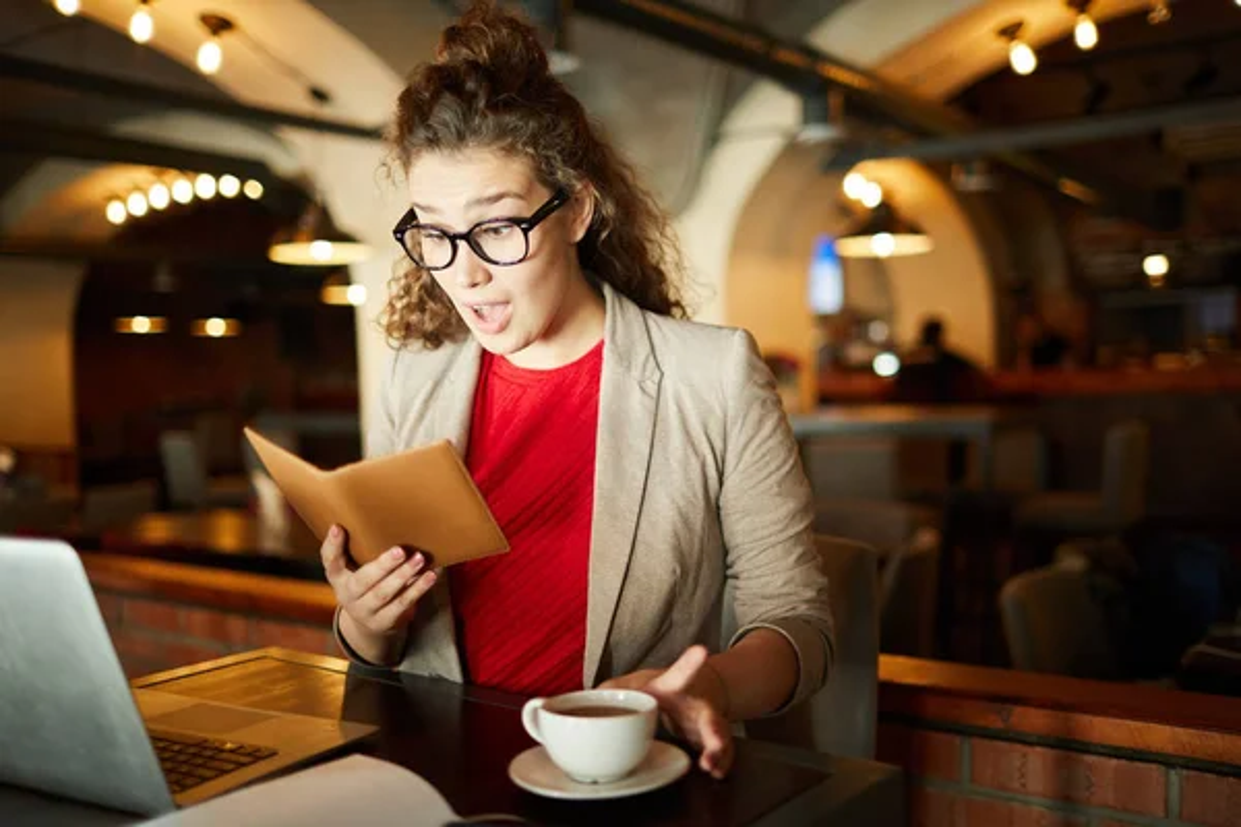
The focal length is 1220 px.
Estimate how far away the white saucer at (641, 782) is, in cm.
103.1
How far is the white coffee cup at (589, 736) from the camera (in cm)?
100.0
